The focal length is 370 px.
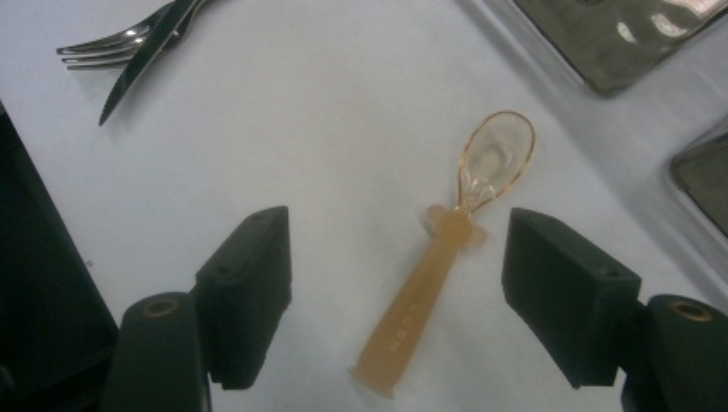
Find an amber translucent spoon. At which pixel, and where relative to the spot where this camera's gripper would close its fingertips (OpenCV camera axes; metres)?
[447,249], offset (0.026, 0.012, 0.043)

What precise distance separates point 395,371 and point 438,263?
4.5 cm

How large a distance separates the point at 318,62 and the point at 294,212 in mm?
76

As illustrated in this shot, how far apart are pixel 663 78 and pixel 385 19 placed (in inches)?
5.47

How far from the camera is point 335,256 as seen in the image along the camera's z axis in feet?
0.549

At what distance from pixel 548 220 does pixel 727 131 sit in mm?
120

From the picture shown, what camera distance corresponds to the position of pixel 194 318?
6.3 centimetres

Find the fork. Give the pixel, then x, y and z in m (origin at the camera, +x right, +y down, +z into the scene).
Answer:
(110, 42), at (-0.127, -0.083, 0.186)

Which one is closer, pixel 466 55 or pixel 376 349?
pixel 376 349

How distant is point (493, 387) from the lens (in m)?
0.155

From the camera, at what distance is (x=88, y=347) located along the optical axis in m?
0.193

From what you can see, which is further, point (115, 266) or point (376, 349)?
point (115, 266)

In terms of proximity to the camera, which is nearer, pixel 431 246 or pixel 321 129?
pixel 431 246

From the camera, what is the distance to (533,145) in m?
0.175

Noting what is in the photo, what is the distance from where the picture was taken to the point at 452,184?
0.566 ft

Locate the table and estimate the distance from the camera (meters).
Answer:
(301, 129), 0.179 meters

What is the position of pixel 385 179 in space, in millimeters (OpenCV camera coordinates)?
(10, -12, 174)

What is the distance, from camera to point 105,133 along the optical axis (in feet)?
0.596

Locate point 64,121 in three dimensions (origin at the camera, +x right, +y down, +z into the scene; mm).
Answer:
(-148, -42, 183)

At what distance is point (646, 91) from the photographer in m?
0.179
